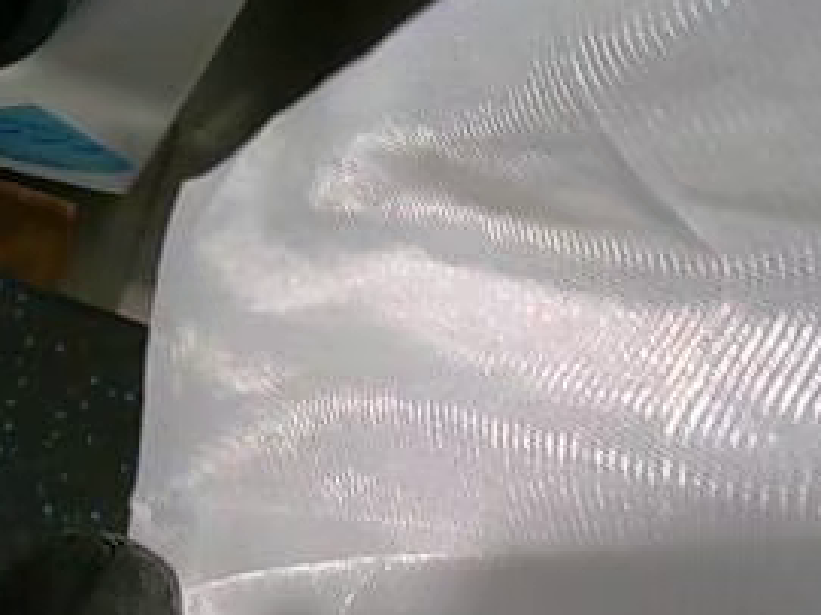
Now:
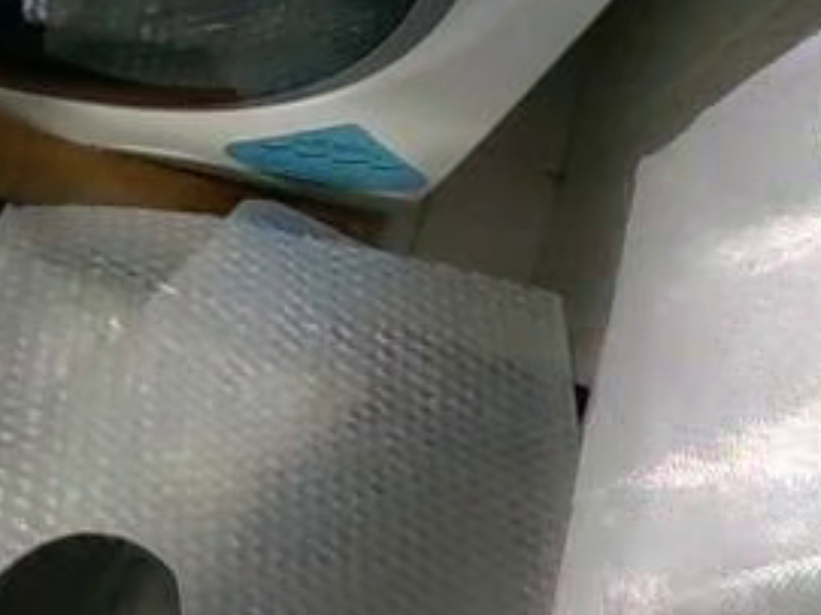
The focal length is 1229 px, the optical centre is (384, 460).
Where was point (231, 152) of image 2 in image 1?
out of view
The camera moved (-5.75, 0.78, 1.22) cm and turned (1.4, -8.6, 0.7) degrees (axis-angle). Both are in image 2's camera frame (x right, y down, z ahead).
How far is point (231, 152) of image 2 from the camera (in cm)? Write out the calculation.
In image 1: out of view, so can't triangulate
Depth by eye ≈ 60.7 cm
